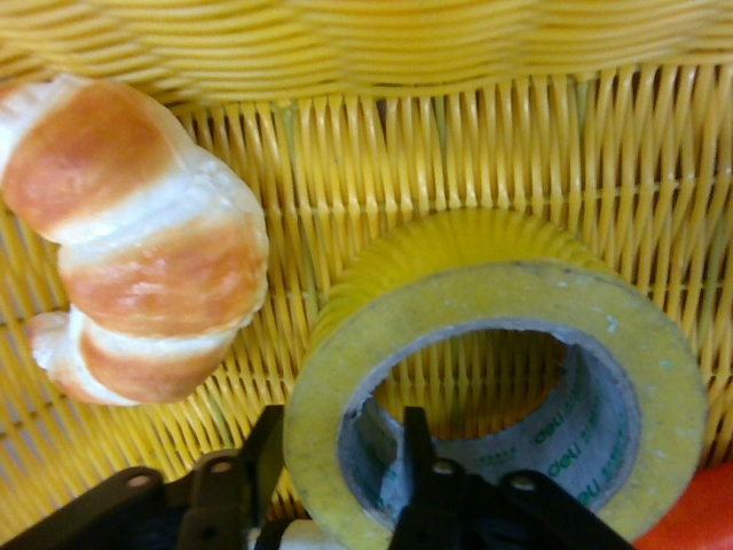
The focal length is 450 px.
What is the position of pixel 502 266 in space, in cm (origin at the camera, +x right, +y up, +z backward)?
(3.0, 0.3, -9.9)

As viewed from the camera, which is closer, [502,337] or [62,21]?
[62,21]

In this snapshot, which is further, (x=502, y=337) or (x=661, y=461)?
(x=502, y=337)

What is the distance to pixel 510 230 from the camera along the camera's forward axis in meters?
0.122

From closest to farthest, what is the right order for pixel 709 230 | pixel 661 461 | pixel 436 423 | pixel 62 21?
pixel 62 21, pixel 661 461, pixel 709 230, pixel 436 423

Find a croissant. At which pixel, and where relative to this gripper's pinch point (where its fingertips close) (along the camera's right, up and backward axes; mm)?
(139, 229), offset (-44, 74, 60)

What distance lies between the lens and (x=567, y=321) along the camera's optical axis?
10.3 cm

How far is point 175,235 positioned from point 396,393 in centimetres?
10.4

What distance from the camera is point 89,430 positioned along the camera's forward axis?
168 millimetres

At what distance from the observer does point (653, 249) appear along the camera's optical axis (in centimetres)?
14.5

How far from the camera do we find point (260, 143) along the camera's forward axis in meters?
0.139

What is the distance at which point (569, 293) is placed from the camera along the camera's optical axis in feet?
0.329

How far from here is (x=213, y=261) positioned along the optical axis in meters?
0.111

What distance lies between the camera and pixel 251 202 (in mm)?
123

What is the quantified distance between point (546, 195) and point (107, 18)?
0.125 metres

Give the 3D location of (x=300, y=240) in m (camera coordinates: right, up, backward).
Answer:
(-0.023, 0.013, -0.150)

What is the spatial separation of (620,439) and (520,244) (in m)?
0.064

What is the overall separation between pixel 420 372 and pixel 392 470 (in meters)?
0.036
